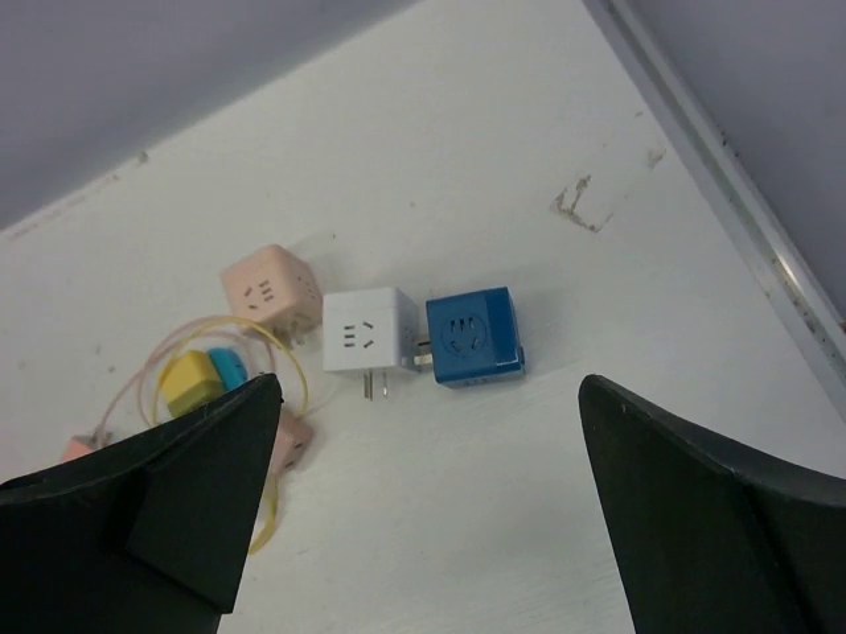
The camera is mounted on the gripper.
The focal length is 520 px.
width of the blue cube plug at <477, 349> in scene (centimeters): 6
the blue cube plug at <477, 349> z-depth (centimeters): 35
